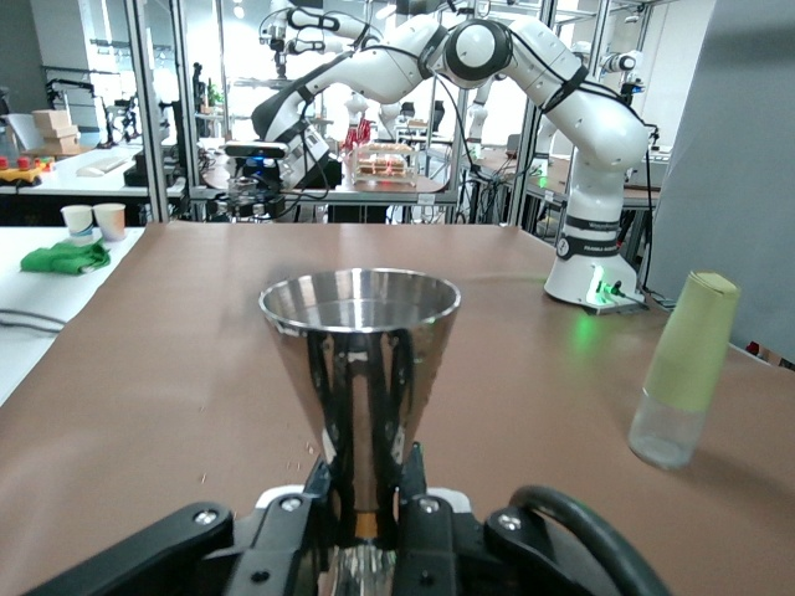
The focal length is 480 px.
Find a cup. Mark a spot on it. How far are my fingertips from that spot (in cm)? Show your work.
Where the fingertips would meet: at (370, 485), depth: about 16.4 cm
Cup: at (108, 214), depth: about 125.6 cm
Forward = object depth - fingertip depth = 125.6 - 16.4 = 109.2 cm
Right of the fingertips: about -75.9 cm
Down from the fingertips: about -29.7 cm
Total distance = sqrt(forward^2 + right^2 + down^2) = sqrt(109.2^2 + (-75.9)^2 + (-29.7)^2) = 136.3 cm
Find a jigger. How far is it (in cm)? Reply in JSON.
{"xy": [360, 334], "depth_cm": 10.0}
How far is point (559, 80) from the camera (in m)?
0.882
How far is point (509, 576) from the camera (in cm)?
10.5
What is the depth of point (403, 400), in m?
0.115
